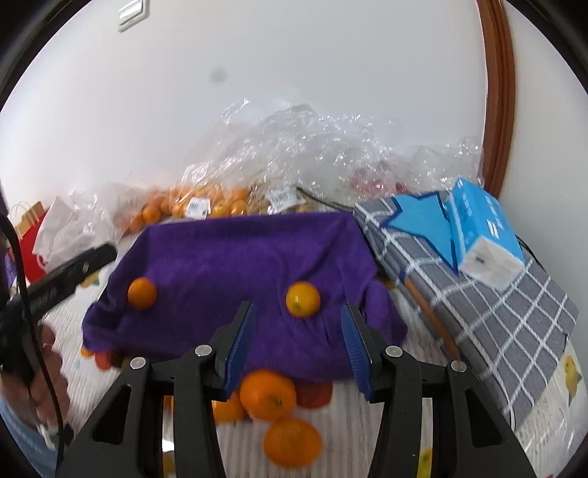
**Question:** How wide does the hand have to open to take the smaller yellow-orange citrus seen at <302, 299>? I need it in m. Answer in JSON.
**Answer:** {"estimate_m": 0.033}

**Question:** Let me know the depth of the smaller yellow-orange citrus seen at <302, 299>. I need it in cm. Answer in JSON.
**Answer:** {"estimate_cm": 20.3}

